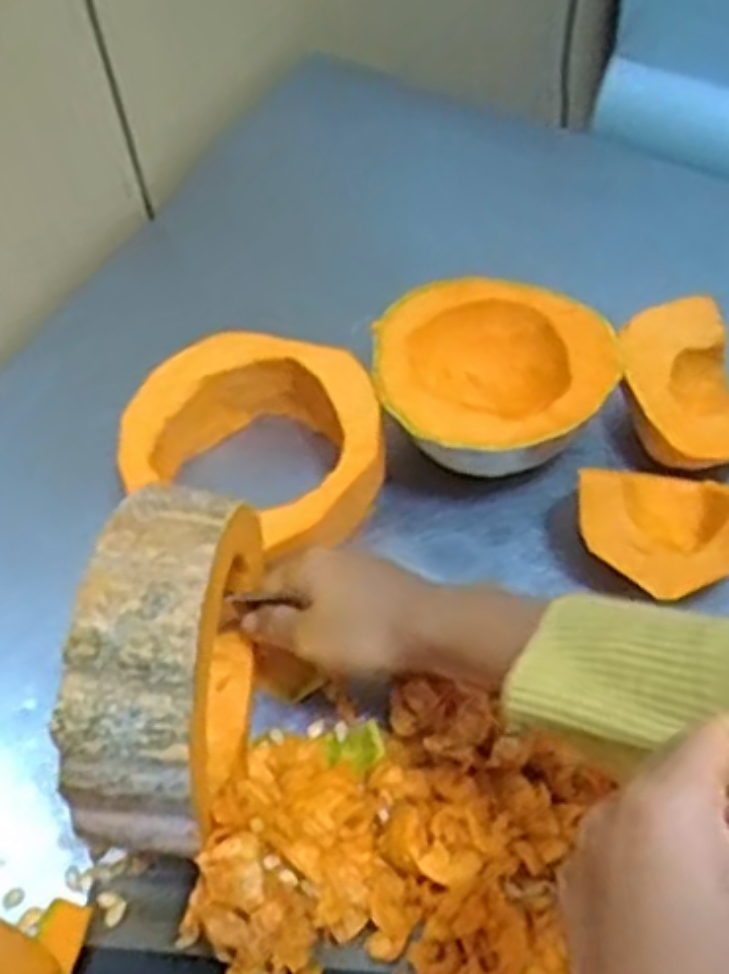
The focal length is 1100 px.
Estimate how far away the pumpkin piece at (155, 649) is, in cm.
52.2
